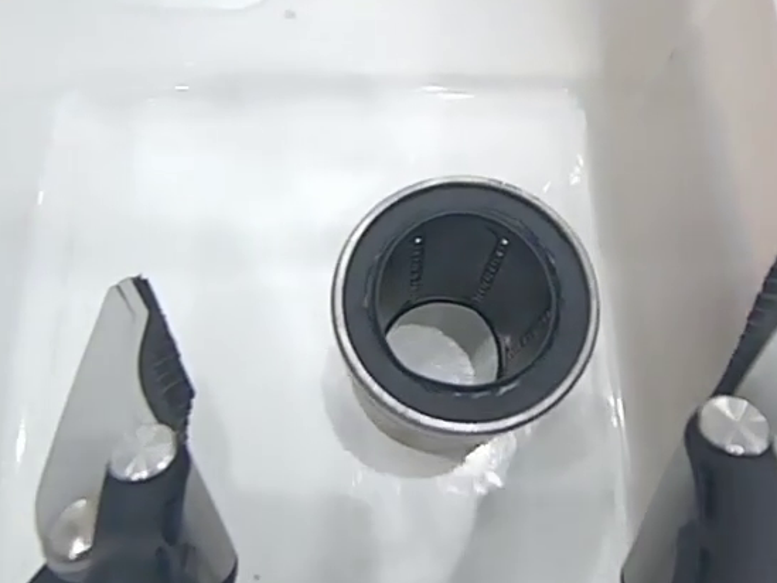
what depth is the black bearing @ 435,275 at
Reply in plain English.
Answer: It's roughly 152mm from the lens.
Measure the width of the black bearing @ 435,275 from the image. Reply in plain English.
Answer: Approximately 49mm.
